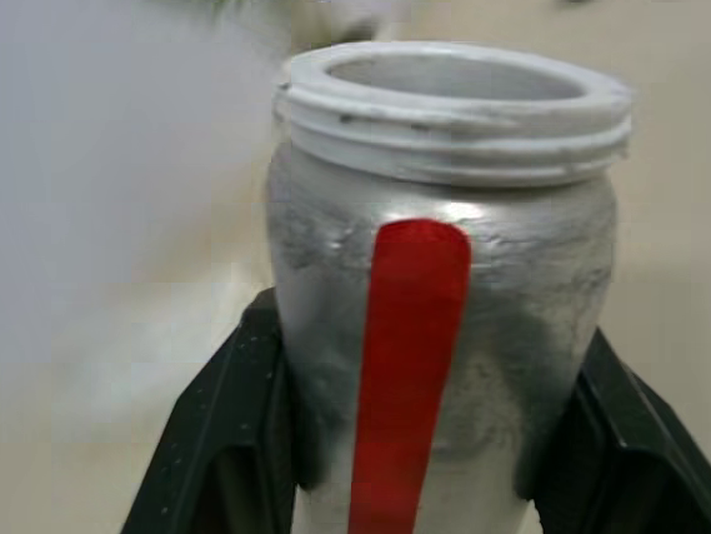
the spot at (427, 498) distance from the spot at (346, 65) (inches) = 2.4
the spot at (349, 460) observed depth (inches) = 2.5
estimated depth of the jar located at (440, 277) (inches) = 2.1
